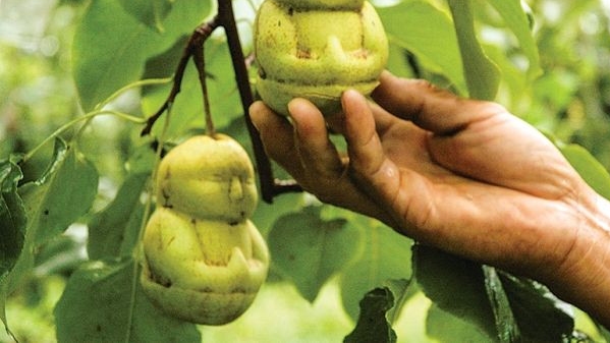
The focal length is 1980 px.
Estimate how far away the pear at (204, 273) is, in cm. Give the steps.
Edges: (141, 264), (269, 264)
Real span ≈ 7.1 cm
Span in pixels = 269 − 141 = 128 px
Distance = focal length × real span ÷ span in pixels = 1980 × 7.1 ÷ 128 = 109.8 cm
